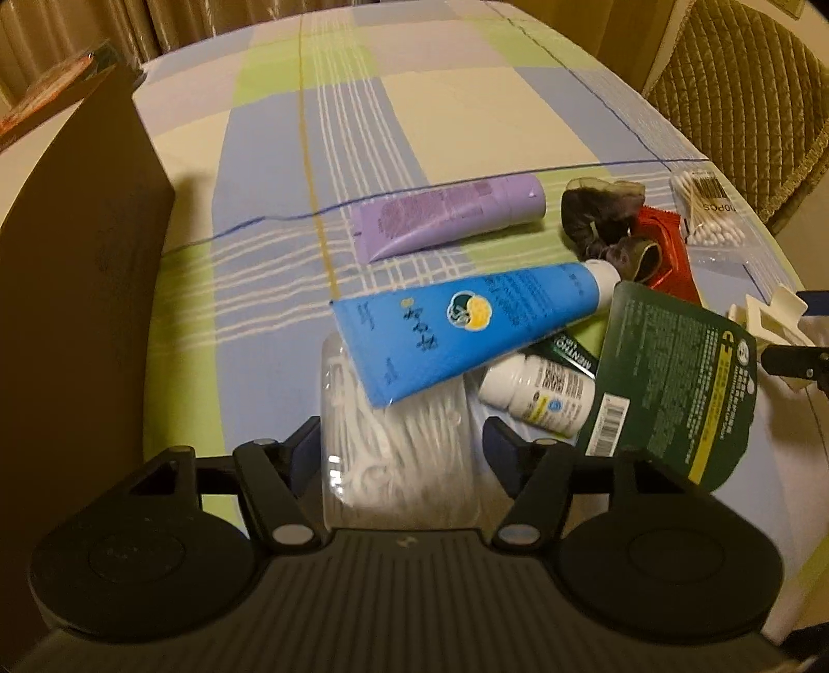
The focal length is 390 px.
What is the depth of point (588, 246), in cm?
19.5
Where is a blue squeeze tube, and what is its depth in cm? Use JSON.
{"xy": [410, 339], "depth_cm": 13.7}
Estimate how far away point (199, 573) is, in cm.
4.5
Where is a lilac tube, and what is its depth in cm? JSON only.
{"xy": [395, 225], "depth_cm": 20.6}
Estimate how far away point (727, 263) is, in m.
0.213
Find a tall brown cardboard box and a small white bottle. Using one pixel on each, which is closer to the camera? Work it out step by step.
Tall brown cardboard box: pixel (84, 228), depth ≈ 12.5 cm
Small white bottle: pixel (539, 391), depth ≈ 14.7 cm
Depths: 12.5 < 14.7
Answer: tall brown cardboard box
